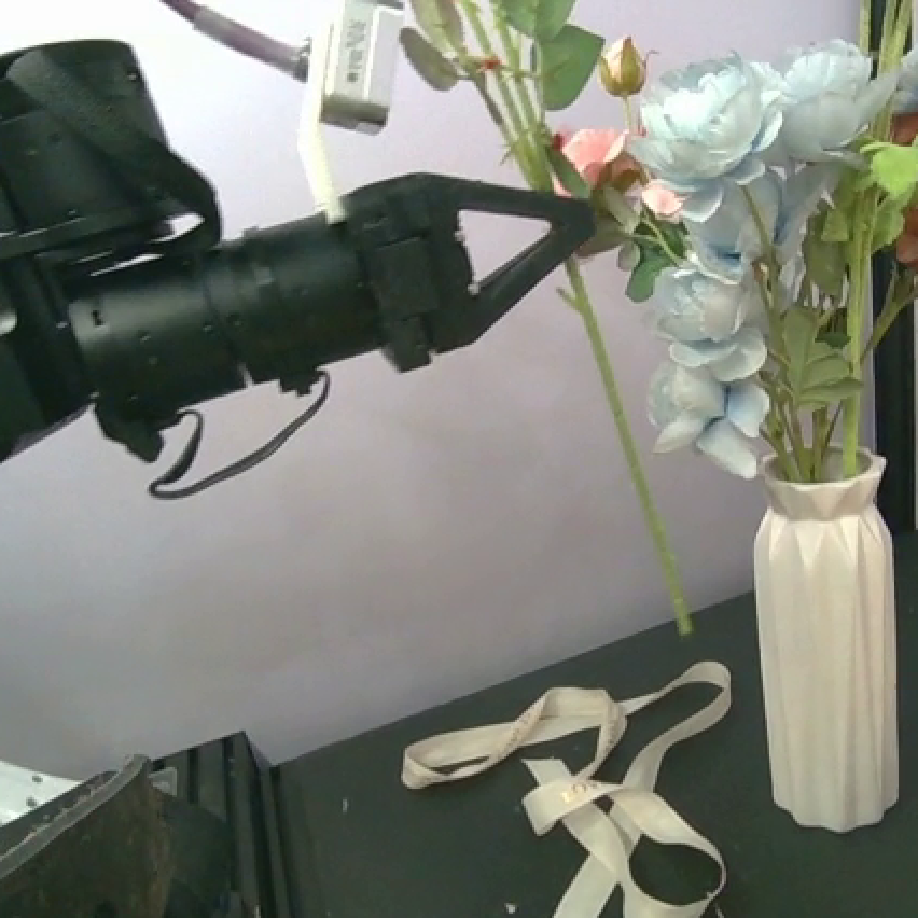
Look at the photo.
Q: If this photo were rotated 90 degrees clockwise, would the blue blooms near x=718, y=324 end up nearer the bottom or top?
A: Bottom
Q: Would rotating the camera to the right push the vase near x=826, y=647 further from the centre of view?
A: No
